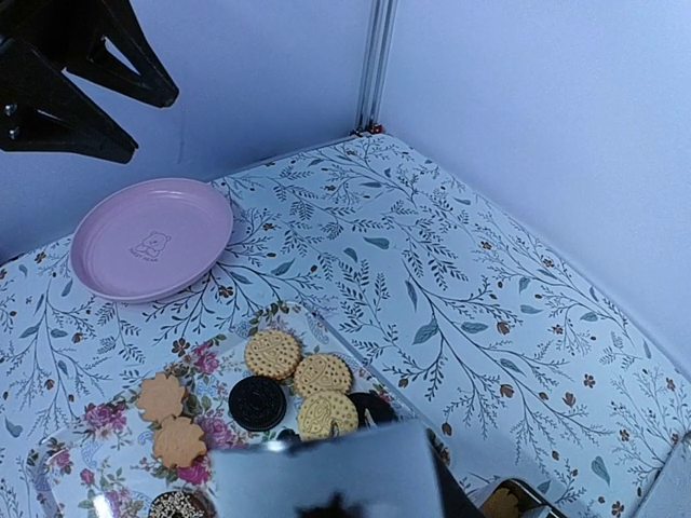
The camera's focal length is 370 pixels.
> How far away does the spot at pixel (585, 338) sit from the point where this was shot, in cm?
Approximately 35.7 cm.
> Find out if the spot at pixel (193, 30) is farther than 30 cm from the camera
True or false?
true
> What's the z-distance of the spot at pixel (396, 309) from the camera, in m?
Around 0.365 m.
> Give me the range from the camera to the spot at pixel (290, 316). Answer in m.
Maybe 0.340 m.
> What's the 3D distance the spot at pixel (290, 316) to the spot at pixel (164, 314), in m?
They're about 0.127 m apart.
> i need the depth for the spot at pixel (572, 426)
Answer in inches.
The camera is 11.1 in from the spot at pixel (572, 426).
